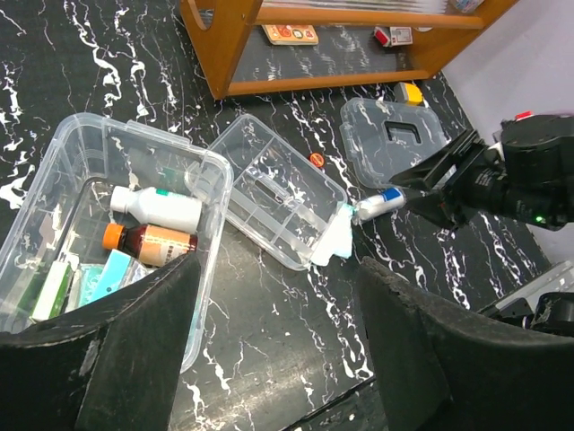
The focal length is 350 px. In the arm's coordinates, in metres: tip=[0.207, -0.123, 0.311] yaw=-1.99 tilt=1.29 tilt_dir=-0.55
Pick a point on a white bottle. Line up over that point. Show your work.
White bottle: pixel (164, 208)
Where the gripper would land: (173, 325)
Gap right in the picture ≈ -0.031 m
Gap up in the picture ≈ 0.124 m
Picture right, in the arm's axes = (cos(yaw), sin(yaw)) = (cos(-1.99), sin(-1.99)) = (-0.407, -0.913)
Picture up, in the arm's axes = (-sin(yaw), cos(yaw)) = (0.913, -0.407)
Move = gap right × picture right + gap up × picture up = -0.031 × (-0.407, -0.913) + 0.124 × (0.913, -0.407) = (0.126, -0.022) m
New position = tip + move = (0.207, -0.123) + (0.126, -0.022) = (0.333, -0.145) m
Length of the move = √(0.126² + (-0.022)²) = 0.128 m
Lined up to begin with (within 0.02 m)? 0.128 ≥ 0.02, so no
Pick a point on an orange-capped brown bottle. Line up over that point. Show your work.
Orange-capped brown bottle: pixel (154, 244)
Where the gripper would land: (173, 325)
Gap right in the picture ≈ -0.036 m
Gap up in the picture ≈ 0.079 m
Picture right, in the arm's axes = (cos(yaw), sin(yaw)) = (cos(-1.99), sin(-1.99)) = (-0.407, -0.913)
Picture up, in the arm's axes = (-sin(yaw), cos(yaw)) = (0.913, -0.407)
Move = gap right × picture right + gap up × picture up = -0.036 × (-0.407, -0.913) + 0.079 × (0.913, -0.407) = (0.087, 0.001) m
New position = tip + move = (0.207, -0.123) + (0.087, 0.001) = (0.294, -0.122) m
Length of the move = √(0.087² + 0.001²) = 0.087 m
Lined up to begin with (within 0.02 m)? 0.087 ≥ 0.02, so no
